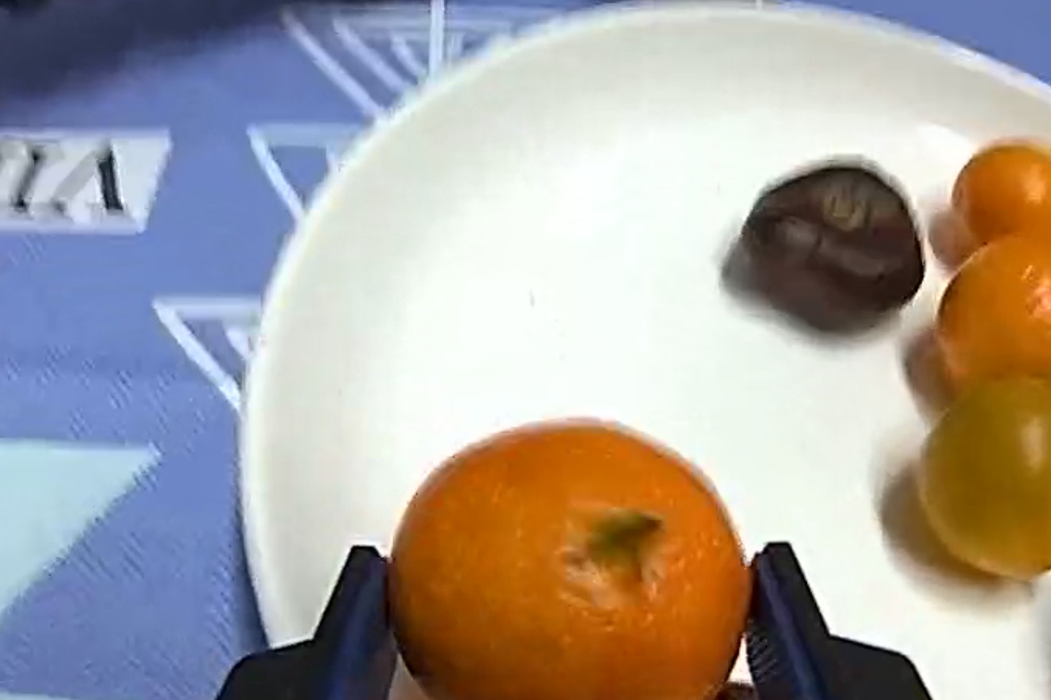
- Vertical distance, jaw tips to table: 3.6 centimetres
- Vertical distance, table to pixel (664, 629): 6.2 centimetres
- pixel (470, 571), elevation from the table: 6.1 centimetres
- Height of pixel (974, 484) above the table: 2.8 centimetres
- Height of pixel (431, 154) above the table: 3.0 centimetres
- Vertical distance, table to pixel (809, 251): 2.4 centimetres
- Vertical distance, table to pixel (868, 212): 2.8 centimetres
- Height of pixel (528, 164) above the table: 1.9 centimetres
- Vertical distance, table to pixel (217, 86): 0.0 centimetres
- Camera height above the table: 15.8 centimetres
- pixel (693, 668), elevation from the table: 5.7 centimetres
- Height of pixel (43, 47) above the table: 0.0 centimetres
